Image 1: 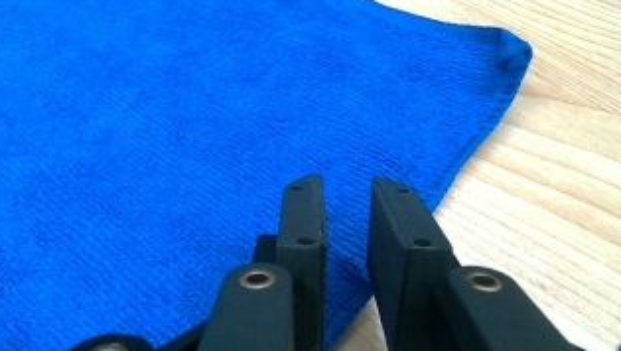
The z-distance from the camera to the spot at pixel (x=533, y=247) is 0.125 metres.
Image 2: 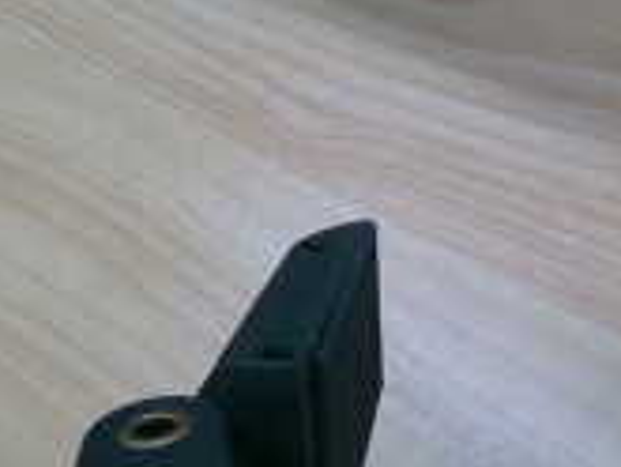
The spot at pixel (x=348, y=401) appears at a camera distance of 0.085 metres.
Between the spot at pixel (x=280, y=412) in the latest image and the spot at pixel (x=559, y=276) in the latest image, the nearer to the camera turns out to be the spot at pixel (x=280, y=412) in the latest image.
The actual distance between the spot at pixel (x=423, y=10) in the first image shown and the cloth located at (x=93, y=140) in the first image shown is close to 0.144 metres.
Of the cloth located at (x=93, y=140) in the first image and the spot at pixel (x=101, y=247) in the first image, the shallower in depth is the spot at pixel (x=101, y=247) in the first image.
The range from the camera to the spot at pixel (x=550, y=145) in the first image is 0.147 metres.
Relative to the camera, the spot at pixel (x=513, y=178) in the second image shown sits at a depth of 0.172 metres.
